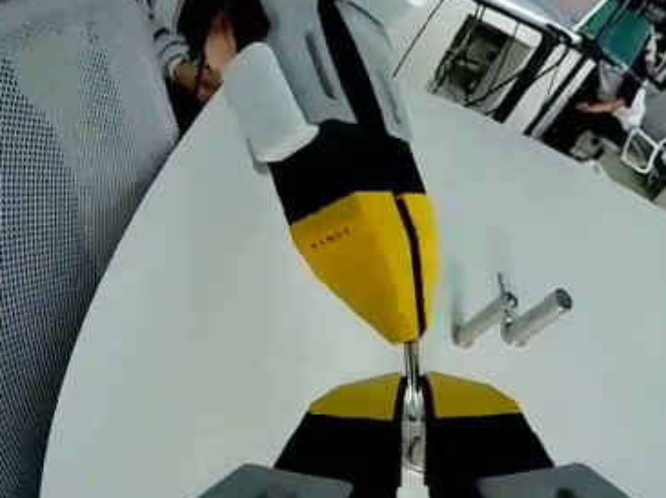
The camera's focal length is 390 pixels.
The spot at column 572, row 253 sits 0.39 metres from the camera.
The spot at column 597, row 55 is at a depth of 1.30 metres.
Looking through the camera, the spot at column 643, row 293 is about 0.39 metres away.
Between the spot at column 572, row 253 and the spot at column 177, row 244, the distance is 0.41 metres.
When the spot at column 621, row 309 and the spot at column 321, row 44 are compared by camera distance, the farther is the spot at column 621, row 309.
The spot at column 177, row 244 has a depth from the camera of 0.25 metres.
